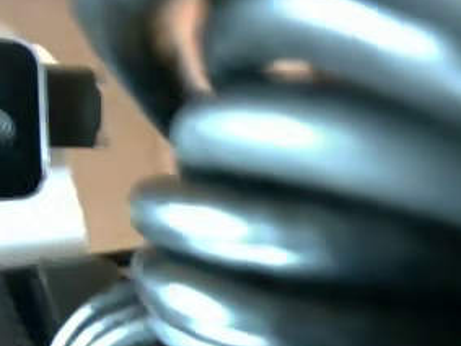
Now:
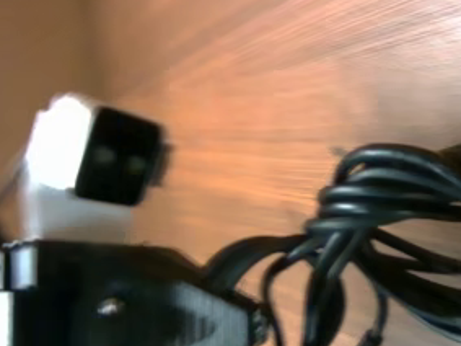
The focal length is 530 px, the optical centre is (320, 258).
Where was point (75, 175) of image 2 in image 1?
moved
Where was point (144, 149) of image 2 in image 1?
moved
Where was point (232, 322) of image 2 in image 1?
moved
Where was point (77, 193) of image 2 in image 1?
moved
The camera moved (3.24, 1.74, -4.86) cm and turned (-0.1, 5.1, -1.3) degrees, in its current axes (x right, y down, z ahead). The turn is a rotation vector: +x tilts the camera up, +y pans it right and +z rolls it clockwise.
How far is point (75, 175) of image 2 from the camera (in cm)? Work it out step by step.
Same point in image 1: it moved, so can't triangulate
Depth ≈ 22.5 cm
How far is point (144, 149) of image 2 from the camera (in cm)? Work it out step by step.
Same point in image 1: it moved, so can't triangulate
Depth ≈ 24.8 cm
